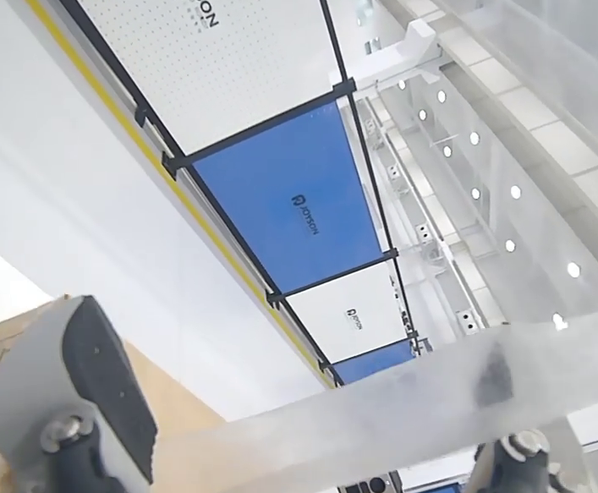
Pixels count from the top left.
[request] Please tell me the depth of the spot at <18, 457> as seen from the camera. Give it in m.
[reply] 0.08 metres
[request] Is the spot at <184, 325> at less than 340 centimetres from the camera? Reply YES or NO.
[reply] YES
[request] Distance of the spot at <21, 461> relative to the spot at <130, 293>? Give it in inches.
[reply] 65 inches
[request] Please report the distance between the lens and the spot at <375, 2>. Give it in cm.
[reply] 734 centimetres
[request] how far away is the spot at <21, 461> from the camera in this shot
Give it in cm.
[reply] 8 centimetres
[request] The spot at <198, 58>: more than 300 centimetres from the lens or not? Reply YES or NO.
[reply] NO
